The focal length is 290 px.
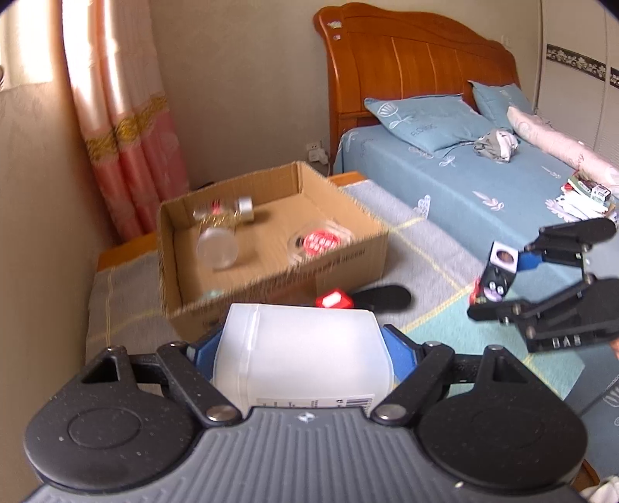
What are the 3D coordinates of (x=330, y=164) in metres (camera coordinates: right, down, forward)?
(0.115, -0.464, 1.356)

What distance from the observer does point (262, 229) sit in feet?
1.43

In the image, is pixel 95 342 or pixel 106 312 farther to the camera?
pixel 106 312

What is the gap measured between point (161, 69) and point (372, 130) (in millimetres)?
945

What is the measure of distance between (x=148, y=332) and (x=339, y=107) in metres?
1.15

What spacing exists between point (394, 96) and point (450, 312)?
1.23 meters

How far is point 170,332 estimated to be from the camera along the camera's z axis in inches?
12.11

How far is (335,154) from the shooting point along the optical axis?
4.289ft

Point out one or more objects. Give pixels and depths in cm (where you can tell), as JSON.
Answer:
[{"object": "cardboard box", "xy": [341, 255], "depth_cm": 29.7}, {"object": "bed", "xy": [484, 186], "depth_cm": 77.4}, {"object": "white plastic bottle", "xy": [302, 356]}, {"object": "wooden headboard", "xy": [406, 74], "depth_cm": 114.8}, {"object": "black oval case", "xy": [381, 298], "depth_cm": 32.8}]

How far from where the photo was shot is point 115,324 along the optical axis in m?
0.32

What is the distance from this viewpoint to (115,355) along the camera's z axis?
8.0cm

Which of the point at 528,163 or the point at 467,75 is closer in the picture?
the point at 528,163

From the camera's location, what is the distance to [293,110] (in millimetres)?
1232

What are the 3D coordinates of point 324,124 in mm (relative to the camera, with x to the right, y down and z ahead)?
(89, -682, 1338)

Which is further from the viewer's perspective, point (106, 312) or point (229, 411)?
point (106, 312)

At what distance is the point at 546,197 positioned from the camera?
0.71 metres

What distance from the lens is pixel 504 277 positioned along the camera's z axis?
18.6cm

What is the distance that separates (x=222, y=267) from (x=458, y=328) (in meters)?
0.30
